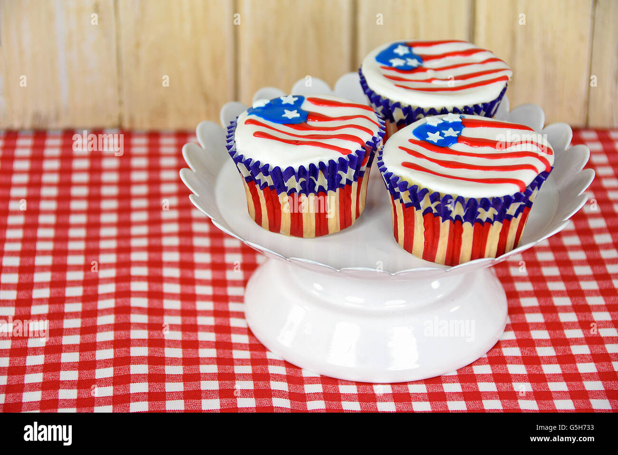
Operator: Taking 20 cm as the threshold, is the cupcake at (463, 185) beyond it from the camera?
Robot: Yes.
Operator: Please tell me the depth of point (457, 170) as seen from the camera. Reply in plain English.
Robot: The depth is 47.0 cm.
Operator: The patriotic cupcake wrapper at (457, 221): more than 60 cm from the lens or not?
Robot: No.
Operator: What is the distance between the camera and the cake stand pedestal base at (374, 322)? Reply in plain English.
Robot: It's 48.6 cm away.
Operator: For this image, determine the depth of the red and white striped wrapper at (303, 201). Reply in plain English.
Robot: It's 48.9 cm away.
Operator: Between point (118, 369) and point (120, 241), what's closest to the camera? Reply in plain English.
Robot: Point (118, 369) is closest.
